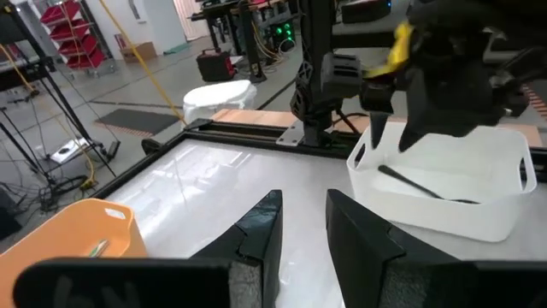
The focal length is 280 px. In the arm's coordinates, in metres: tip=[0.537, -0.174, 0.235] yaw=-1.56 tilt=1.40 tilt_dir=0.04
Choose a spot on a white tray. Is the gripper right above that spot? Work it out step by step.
White tray: at (444, 215)
Where the gripper would land: below the image
Offset right in the image ≈ 0.164 m
Offset up in the image ≈ 0.163 m
Image right, in the arm's axes = (cos(yaw), sin(yaw)) = (cos(-1.56), sin(-1.56)) = (0.011, -1.000)
Image up, in the arm's axes = (-sin(yaw), cos(yaw)) = (1.000, 0.011)
Move = offset right × image right + offset up × image up = 0.164 × (0.011, -1.000) + 0.163 × (1.000, 0.011) = (0.165, -0.162) m
New position = tip + move = (0.537, -0.174) + (0.165, -0.162) = (0.702, -0.336) m
Distance to move = √(0.165² + (-0.162)²) = 0.231 m
Lined up (within 0.02 m)? 0.231 ≥ 0.02, so no
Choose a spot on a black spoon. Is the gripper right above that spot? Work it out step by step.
Black spoon: at (419, 187)
Where the gripper would land: below the image
Offset right in the image ≈ 0.177 m
Offset up in the image ≈ 0.256 m
Image right, in the arm's axes = (cos(yaw), sin(yaw)) = (cos(-1.56), sin(-1.56)) = (0.011, -1.000)
Image up, in the arm's axes = (-sin(yaw), cos(yaw)) = (1.000, 0.011)
Move = offset right × image right + offset up × image up = 0.177 × (0.011, -1.000) + 0.256 × (1.000, 0.011) = (0.258, -0.174) m
New position = tip + move = (0.537, -0.174) + (0.258, -0.174) = (0.795, -0.348) m
Distance to move = √(0.258² + (-0.174)²) = 0.311 m
Lined up (within 0.02 m)? 0.311 ≥ 0.02, so no
